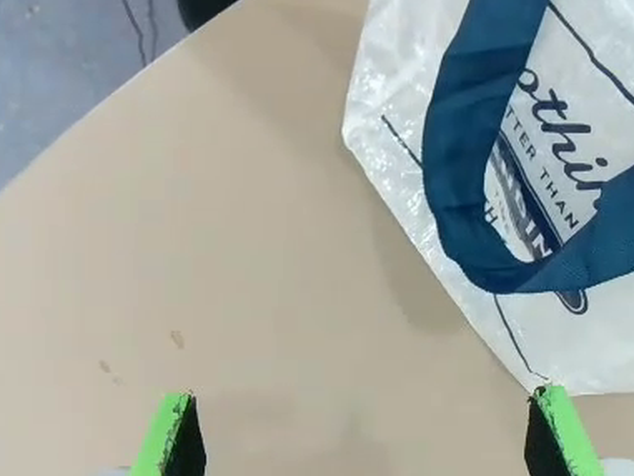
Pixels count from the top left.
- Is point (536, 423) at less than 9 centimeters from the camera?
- no
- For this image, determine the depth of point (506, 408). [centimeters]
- From where the picture was taken, point (506, 408) is about 39.4 centimeters away.
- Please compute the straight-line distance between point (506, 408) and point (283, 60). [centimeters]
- Point (283, 60) lies at a distance from point (506, 408) of about 31.1 centimeters.
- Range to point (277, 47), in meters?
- In this image, the depth of point (277, 47) is roughly 0.466 meters.
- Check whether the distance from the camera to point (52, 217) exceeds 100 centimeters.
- no
